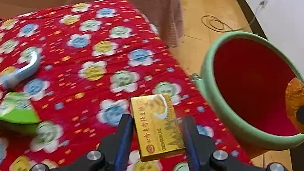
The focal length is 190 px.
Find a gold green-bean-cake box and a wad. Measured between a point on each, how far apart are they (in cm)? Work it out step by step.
Gold green-bean-cake box: pixel (155, 125), depth ≈ 11.3 cm
Wad: pixel (301, 105), depth ≈ 15.2 cm
Offset across the image ≈ 14.7 cm
Depth offset = 15.2 - 11.3 = 3.9 cm
Total distance = sqrt(offset across the image^2 + depth offset^2) = sqrt(14.7^2 + 3.9^2) = 15.2 cm
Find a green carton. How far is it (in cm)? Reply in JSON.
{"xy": [16, 114], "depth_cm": 15.4}
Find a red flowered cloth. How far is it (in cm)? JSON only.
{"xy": [88, 59], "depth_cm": 26.6}
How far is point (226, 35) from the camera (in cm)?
34.5
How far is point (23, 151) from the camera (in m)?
0.155
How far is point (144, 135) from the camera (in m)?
0.108
